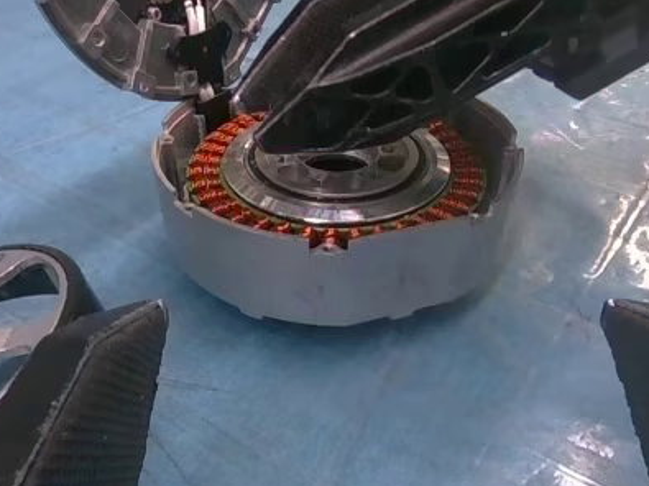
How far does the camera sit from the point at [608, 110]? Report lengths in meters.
0.256
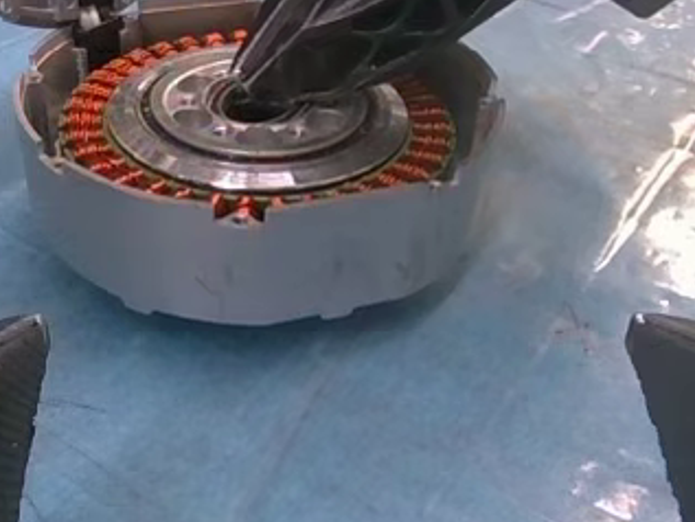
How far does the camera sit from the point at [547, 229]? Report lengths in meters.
0.194
